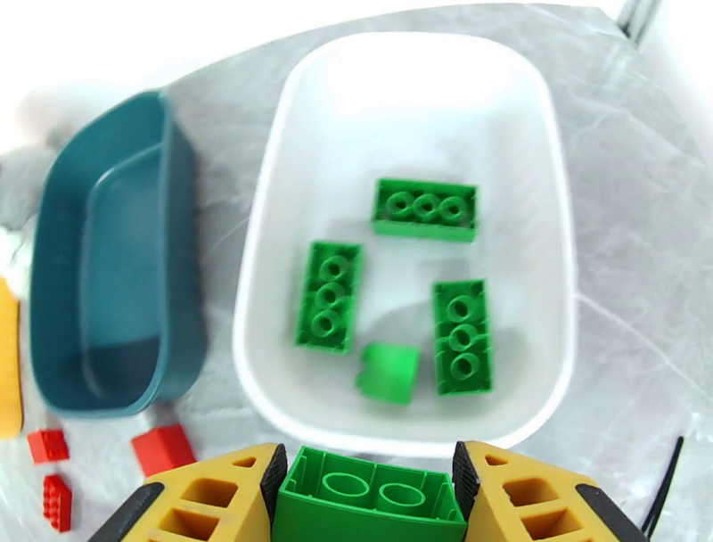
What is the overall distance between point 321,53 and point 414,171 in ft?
0.343

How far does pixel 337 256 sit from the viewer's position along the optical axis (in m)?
0.221

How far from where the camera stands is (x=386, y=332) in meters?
0.227

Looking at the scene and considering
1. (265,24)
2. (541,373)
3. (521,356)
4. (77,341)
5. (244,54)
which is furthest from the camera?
(244,54)

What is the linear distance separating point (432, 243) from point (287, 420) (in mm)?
139

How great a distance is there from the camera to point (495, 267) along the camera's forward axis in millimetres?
228

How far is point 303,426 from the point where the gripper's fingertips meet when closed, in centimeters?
7.7

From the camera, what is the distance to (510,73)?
207mm

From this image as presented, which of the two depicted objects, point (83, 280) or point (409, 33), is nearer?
point (409, 33)

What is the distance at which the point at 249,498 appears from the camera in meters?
0.060

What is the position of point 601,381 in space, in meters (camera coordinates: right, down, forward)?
(0.154, 0.071, 0.202)

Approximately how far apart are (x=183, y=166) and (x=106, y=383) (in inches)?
7.33

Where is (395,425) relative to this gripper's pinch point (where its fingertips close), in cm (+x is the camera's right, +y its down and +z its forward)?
(1.4, 3.2, 10.0)

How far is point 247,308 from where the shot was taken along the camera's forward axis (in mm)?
176

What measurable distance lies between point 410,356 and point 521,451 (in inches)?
3.93

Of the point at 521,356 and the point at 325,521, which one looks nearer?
the point at 325,521

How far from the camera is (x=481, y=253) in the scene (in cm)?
23.2

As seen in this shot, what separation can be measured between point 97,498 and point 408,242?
1.159ft

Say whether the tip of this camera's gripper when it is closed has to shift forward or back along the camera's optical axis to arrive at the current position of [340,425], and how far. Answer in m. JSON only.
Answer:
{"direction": "forward", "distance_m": 0.084}

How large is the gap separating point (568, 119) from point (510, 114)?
2.75 inches

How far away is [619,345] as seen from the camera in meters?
0.206

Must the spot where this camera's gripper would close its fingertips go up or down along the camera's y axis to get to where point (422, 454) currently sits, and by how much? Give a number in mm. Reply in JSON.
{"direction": "down", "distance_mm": 29}

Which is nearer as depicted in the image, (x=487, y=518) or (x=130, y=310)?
(x=487, y=518)

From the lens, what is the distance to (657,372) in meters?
0.195

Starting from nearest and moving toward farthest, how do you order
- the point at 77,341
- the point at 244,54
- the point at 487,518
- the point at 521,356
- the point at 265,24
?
the point at 487,518 → the point at 521,356 → the point at 77,341 → the point at 265,24 → the point at 244,54

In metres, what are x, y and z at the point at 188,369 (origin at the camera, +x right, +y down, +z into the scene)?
(-0.110, 0.060, 0.210)

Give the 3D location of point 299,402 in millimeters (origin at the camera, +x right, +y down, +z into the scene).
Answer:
(-35, 67, 186)
